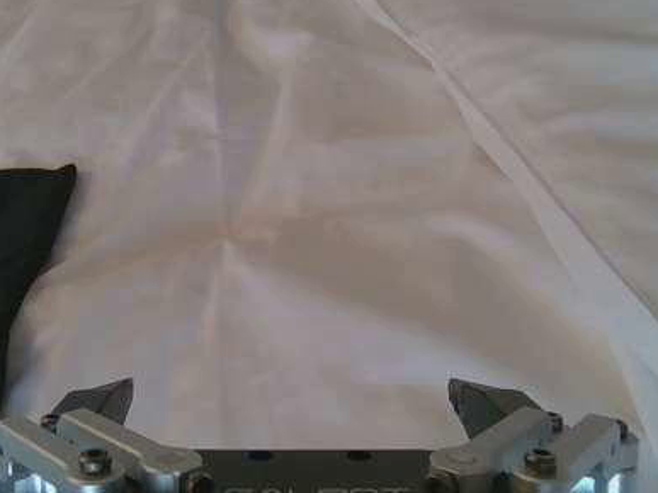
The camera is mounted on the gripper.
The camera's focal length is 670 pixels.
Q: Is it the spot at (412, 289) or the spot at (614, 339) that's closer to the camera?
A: The spot at (614, 339)
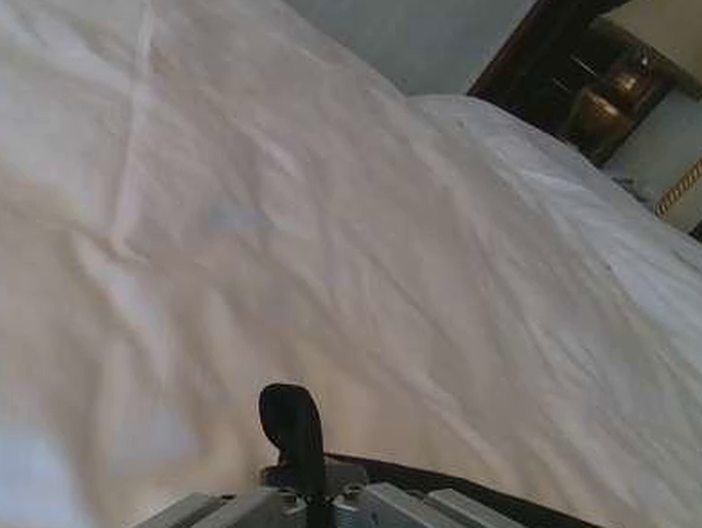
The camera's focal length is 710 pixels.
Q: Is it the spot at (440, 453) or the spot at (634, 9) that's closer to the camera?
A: The spot at (440, 453)
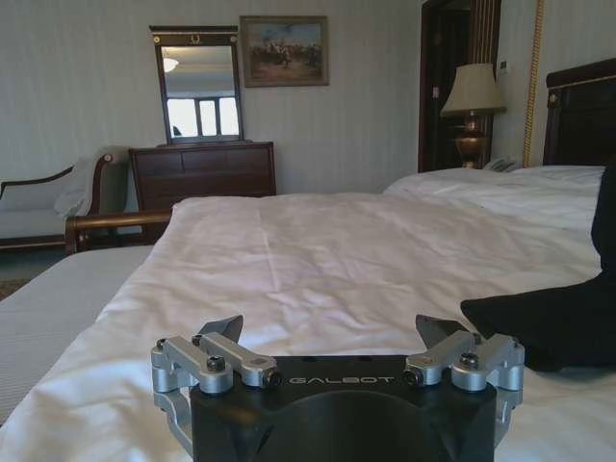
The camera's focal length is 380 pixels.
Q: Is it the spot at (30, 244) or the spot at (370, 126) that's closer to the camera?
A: The spot at (30, 244)
